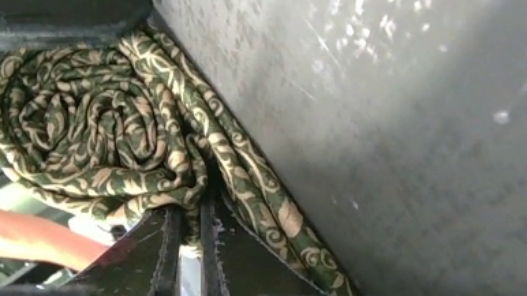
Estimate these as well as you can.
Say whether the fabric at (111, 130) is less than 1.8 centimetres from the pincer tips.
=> No.
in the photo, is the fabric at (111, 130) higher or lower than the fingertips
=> Higher.
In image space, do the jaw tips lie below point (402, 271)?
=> No.
